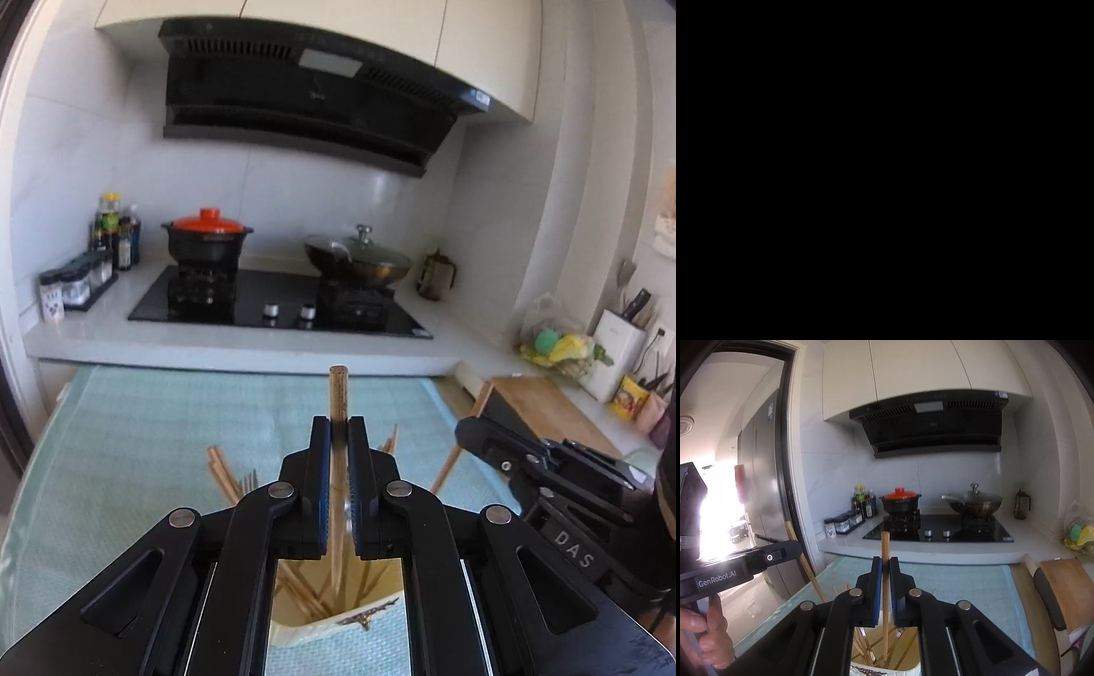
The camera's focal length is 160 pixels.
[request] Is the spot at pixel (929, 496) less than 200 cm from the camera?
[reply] Yep.
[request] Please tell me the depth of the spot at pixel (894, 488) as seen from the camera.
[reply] Around 116.3 cm.
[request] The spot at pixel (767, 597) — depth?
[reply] Around 136.4 cm.
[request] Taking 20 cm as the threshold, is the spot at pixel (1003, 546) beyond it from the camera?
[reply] Yep.
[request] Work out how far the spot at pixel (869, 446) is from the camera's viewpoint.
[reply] Around 113.8 cm.
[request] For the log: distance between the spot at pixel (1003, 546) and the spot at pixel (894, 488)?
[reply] Around 84.6 cm.
